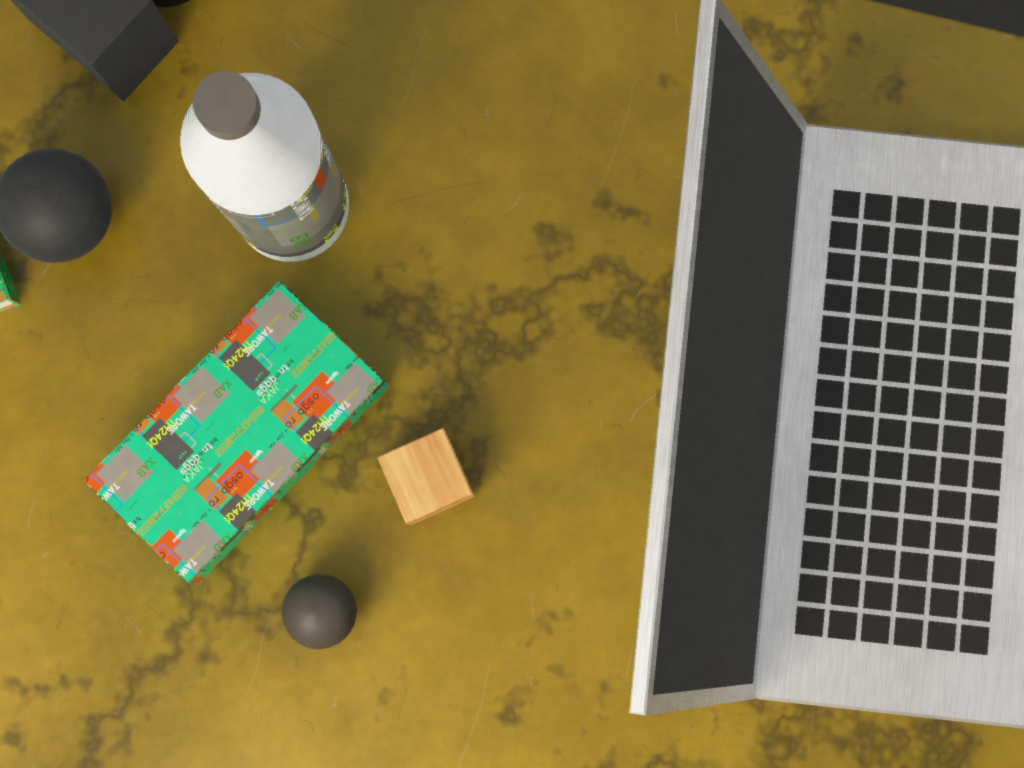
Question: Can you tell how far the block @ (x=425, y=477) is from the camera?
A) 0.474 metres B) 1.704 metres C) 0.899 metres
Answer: C

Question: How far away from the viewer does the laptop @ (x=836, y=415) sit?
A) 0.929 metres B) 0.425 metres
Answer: A

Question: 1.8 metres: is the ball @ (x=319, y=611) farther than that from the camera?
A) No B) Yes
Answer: A

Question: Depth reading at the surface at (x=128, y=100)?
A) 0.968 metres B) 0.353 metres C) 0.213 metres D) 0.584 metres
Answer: A

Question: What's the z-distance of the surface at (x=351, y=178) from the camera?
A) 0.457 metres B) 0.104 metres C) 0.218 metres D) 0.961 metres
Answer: D

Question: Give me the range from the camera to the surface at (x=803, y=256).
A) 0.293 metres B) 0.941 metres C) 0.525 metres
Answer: B

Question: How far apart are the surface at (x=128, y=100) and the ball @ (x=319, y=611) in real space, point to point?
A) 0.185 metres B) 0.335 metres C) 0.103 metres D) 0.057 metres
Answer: B

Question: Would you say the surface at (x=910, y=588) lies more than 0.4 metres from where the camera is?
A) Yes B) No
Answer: A

